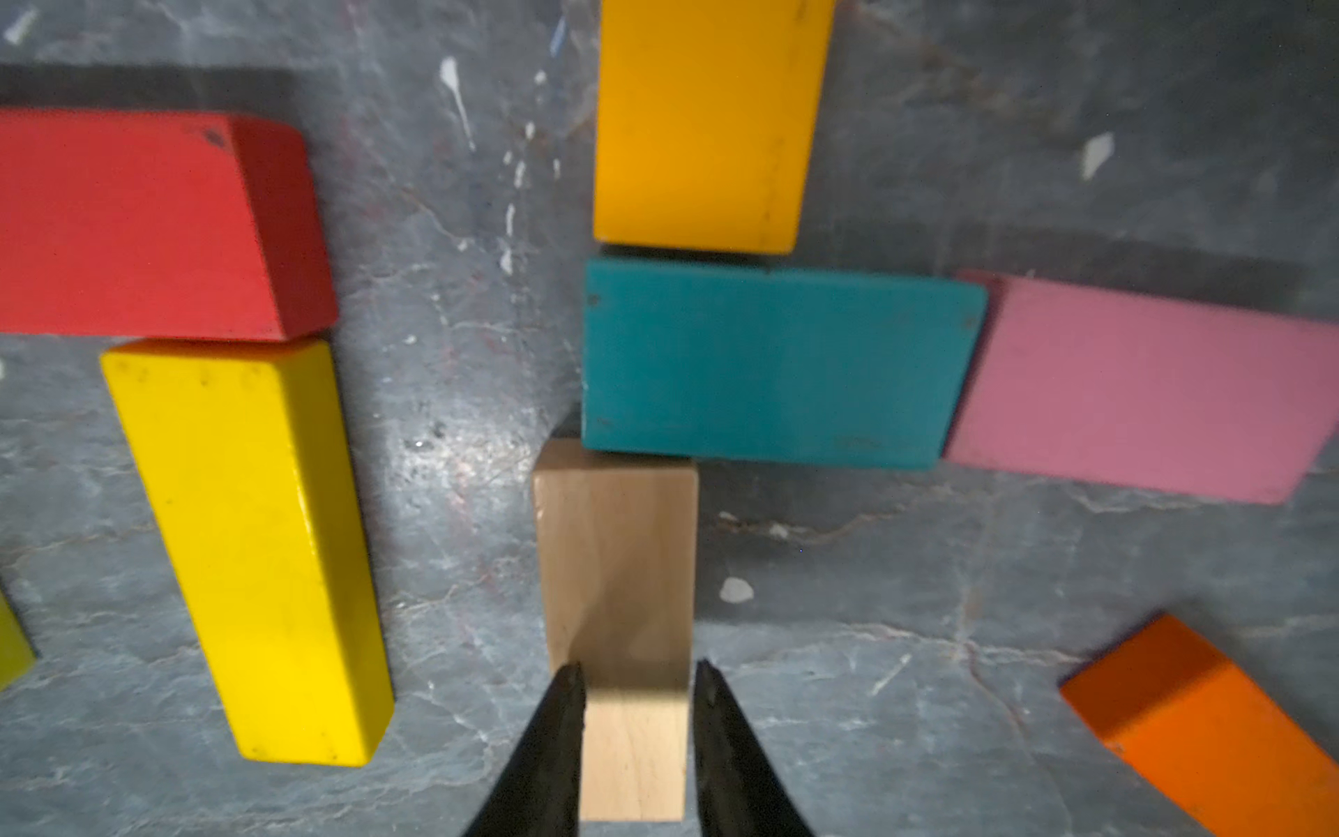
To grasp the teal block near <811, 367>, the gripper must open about 1.1 in.
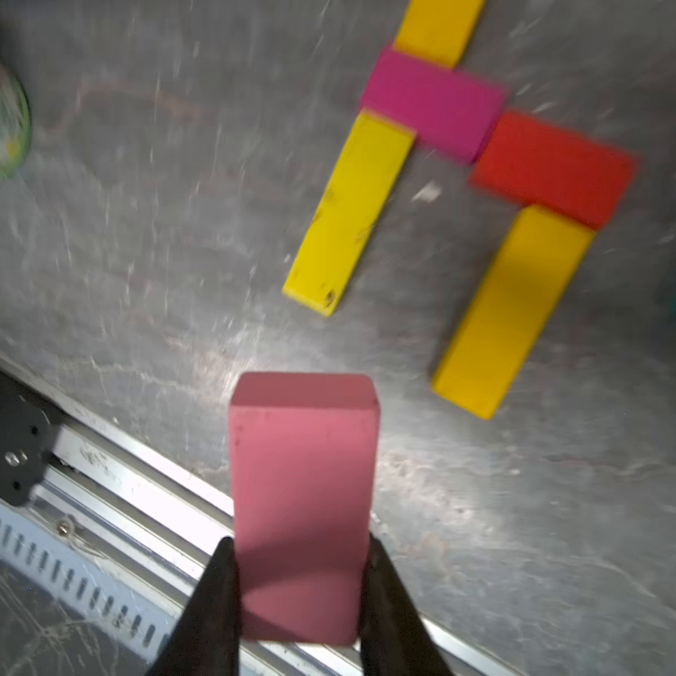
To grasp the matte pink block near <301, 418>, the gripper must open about 1.1 in.
